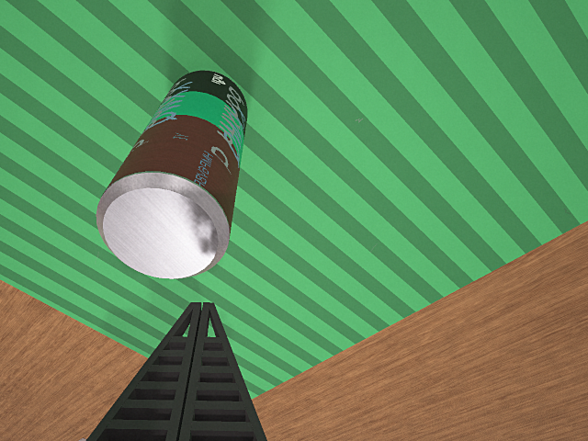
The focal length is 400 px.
Sideways and up-down adjustment to point the claw at the can at [179, 181], in centimetres? Use signs: + is right and down.
=> (-0.8, -4.5)
Sideways and up-down adjustment to point the claw at the point at [254, 309], in centimetres? Use signs: + is right and down.
=> (2.2, 15.3)
Sideways and up-down adjustment to point the claw at the point at [581, 55], in centimetres? Positive means right and down.
=> (20.8, -7.4)
How much more must the gripper move forward for its fingers to be level with the can at [179, 181], in centimetres?
=> 1.5
Is the point at [389, 268] positioned to the left or right of the gripper in this frame?
=> right
